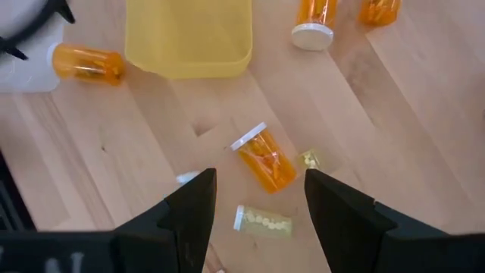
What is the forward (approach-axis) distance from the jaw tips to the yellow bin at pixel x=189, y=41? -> Still 0.231 m.
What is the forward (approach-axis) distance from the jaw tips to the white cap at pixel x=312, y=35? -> Still 0.192 m.
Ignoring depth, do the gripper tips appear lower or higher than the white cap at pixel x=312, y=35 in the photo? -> The gripper tips are lower in the photo.
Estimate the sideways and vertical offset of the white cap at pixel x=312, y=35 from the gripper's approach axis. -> Move the gripper 0.066 m to the right and 0.066 m up.
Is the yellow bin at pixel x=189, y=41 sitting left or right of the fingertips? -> From what I can see, left.
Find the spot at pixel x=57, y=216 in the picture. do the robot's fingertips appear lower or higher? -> In the picture, the robot's fingertips appear higher than the spot at pixel x=57, y=216.
